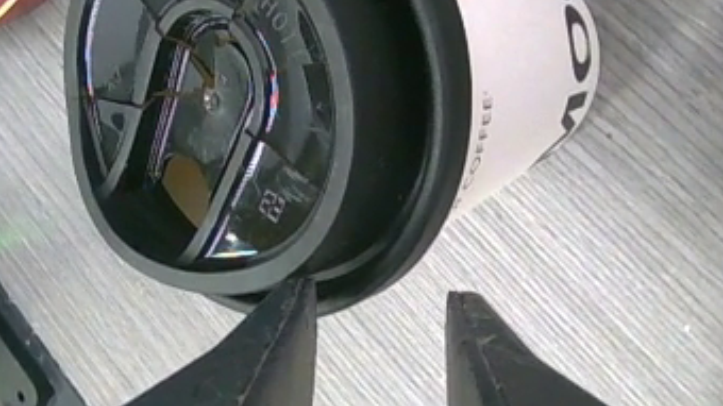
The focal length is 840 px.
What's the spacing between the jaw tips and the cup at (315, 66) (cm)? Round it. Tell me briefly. 5 cm away.
